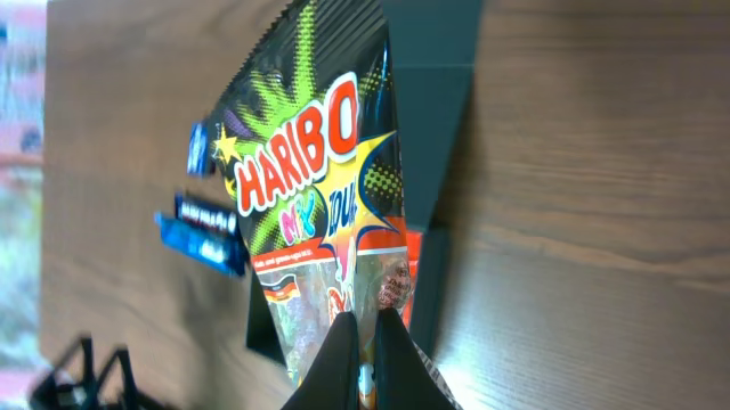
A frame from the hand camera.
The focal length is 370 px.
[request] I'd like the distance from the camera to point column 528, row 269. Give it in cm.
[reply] 36.1 centimeters.
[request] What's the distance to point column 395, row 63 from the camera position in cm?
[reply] 41.7 centimeters.
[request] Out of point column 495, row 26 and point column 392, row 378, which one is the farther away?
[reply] Point column 495, row 26.
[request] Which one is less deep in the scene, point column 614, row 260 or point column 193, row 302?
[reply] Point column 614, row 260.
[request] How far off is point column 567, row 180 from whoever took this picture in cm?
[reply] 34.2 centimeters.
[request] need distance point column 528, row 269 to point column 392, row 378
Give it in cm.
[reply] 33.8 centimeters.
